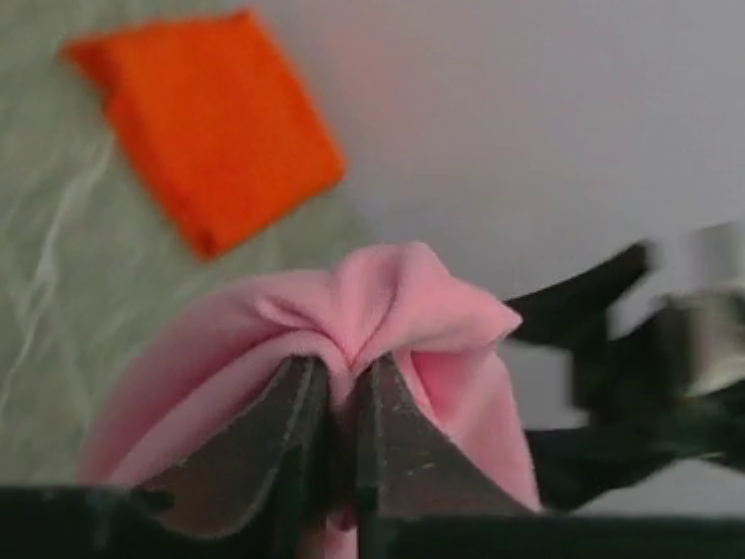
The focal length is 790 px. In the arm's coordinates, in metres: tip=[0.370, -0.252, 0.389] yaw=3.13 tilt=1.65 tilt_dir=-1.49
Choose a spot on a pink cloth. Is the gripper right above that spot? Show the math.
Pink cloth: at (391, 301)
Where the gripper would land: (350, 358)
Gap right in the image ≈ -0.005 m, ignoring height (the point only appears right of the landing spot because of the viewpoint)
Gap up in the image ≈ 0.000 m
Image right, in the arm's axes = (cos(yaw), sin(yaw)) = (cos(3.13), sin(3.13)) = (-1.000, 0.012)
Image up, in the arm's axes = (-sin(yaw), cos(yaw)) = (-0.012, -1.000)
Move = gap right * image right + gap up * image up = -0.005 * (-1.000, 0.012) + 0.000 * (-0.012, -1.000) = (0.005, 0.000) m
New position = tip + move = (0.370, -0.252) + (0.005, 0.000) = (0.375, -0.252) m
Distance to move = sqrt(0.005^2 + 0.000^2) = 0.005 m
Lined up (within 0.02 m)? 0.005 < 0.02, so yes
